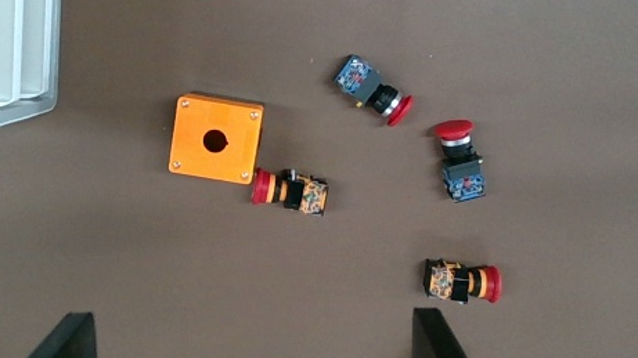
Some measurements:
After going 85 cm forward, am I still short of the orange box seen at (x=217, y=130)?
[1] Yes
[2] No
2
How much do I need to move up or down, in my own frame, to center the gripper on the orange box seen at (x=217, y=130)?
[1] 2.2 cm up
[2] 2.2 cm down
1
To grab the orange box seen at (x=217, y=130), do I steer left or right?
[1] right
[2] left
2
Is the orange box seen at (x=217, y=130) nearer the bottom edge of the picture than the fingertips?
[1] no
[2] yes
1
